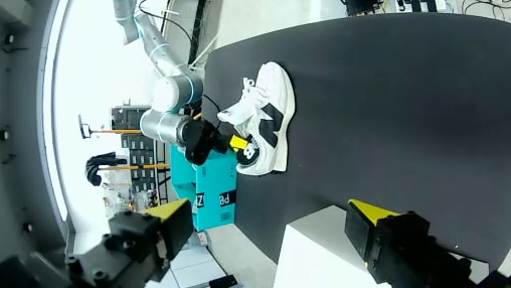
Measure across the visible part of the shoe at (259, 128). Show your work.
Physical size: about 23.8 cm
Edge pixels: (250, 79), (268, 172)
Apparent size = sqrt((268 - 250)^2 + (172 - 79)^2) = 95 px
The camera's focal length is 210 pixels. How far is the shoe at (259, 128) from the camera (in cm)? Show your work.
Distance from the camera = focal length * physical size / apparent size = 210 * 23.8 / 95 = 52.6 cm
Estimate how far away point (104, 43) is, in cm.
231.2
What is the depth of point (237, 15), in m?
2.292
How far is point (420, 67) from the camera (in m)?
0.278
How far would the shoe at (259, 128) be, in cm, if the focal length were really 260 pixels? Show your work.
Distance from the camera = focal length * physical size / apparent size = 260 * 23.8 / 95 = 65.1 cm
